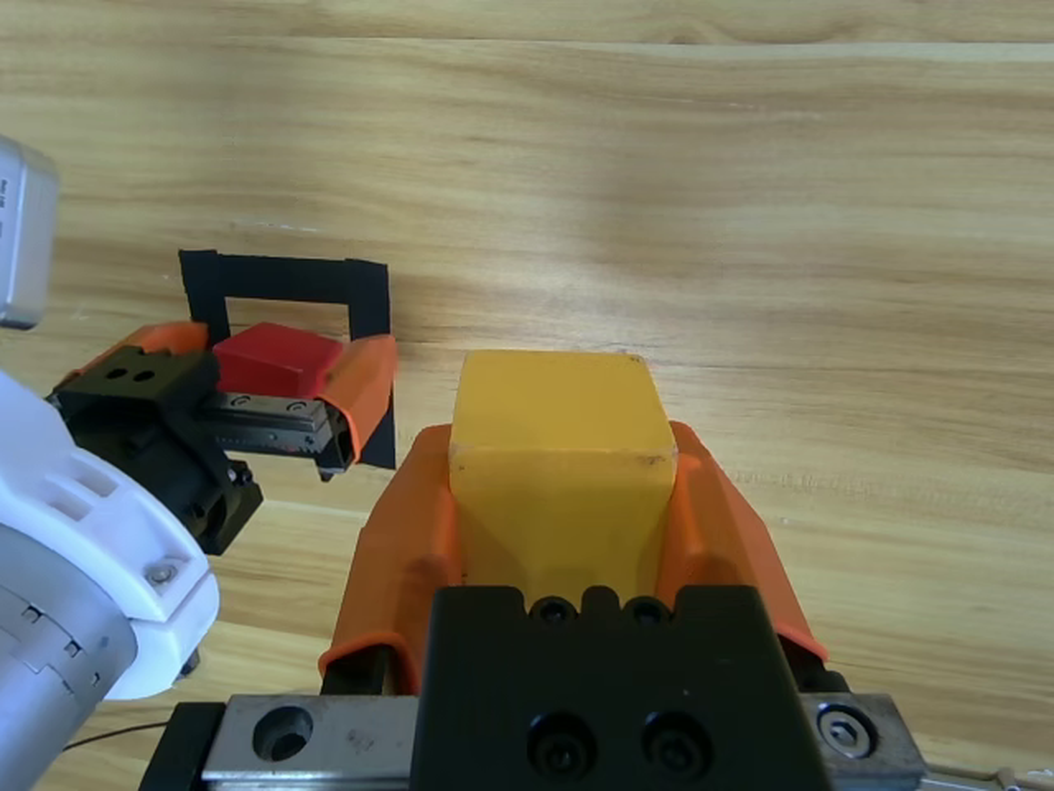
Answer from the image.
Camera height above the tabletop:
27 cm
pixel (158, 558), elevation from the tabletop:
15 cm
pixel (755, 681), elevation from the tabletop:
21 cm
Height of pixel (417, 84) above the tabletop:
0 cm
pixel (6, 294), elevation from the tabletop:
15 cm
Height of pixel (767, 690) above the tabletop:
21 cm
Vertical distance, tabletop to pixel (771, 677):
21 cm
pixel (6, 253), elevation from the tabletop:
15 cm
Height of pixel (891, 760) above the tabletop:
21 cm
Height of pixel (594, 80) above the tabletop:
0 cm
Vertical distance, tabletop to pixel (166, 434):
12 cm
